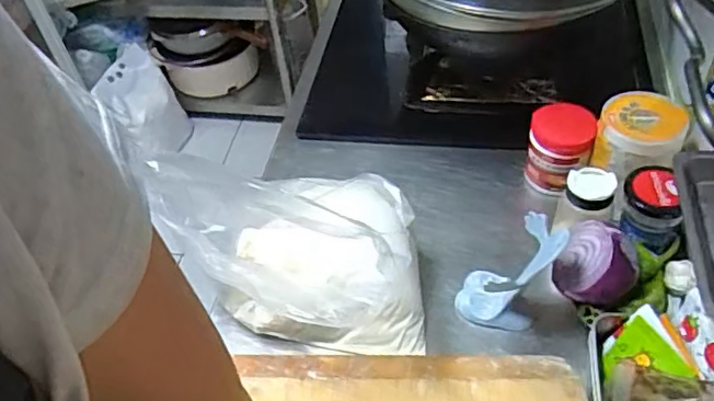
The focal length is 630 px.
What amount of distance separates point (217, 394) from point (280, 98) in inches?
69.02

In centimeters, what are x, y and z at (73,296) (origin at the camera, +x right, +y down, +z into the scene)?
(-9.7, 3.3, 21.8)

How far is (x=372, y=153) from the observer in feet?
2.72

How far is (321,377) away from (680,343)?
0.31 m

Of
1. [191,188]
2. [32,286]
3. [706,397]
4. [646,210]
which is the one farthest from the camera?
[646,210]

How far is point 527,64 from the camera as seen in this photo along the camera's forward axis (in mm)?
883

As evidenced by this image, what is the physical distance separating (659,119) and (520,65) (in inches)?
10.66

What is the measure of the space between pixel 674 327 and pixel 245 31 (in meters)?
1.57

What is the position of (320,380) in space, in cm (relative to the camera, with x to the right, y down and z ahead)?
(-3.4, 16.8, 59.0)

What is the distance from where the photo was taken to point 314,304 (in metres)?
0.54

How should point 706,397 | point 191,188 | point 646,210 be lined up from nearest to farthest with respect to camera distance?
point 706,397, point 191,188, point 646,210

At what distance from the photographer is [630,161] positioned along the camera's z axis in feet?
2.15

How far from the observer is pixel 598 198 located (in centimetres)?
62.8

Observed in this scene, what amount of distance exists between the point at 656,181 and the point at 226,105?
1.64m

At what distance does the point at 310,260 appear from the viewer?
641 millimetres

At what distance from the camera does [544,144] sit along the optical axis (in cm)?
71.9

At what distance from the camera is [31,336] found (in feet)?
0.69

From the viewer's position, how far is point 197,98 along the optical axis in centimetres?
209.0

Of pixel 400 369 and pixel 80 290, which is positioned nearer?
pixel 80 290

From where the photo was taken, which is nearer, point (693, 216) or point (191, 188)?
point (693, 216)

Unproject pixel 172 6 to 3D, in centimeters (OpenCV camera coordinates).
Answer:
(-54.2, -57.0, 186.0)

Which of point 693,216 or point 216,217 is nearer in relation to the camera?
point 693,216
